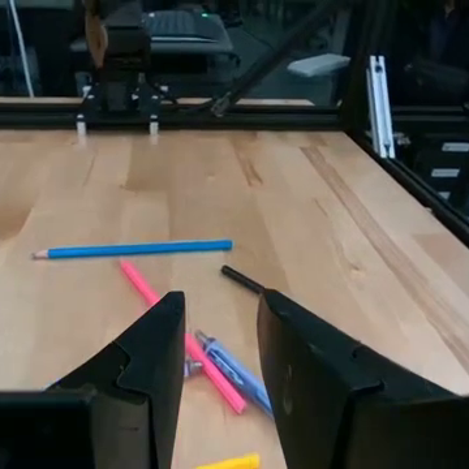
> Is the target, the dark stick at (228, 271), left or right of where the fingers are?
right
> Vertical offset of the blue pen at (240, 377) w.r.t. gripper axis, tool frame.
down: 0.107 metres
> Is the target, the blue pen at (240, 377), left or right of where the fingers are?
right
> gripper pushed 0.1 metres where it points... still short of the dark stick at (228, 271)? True or false?
true
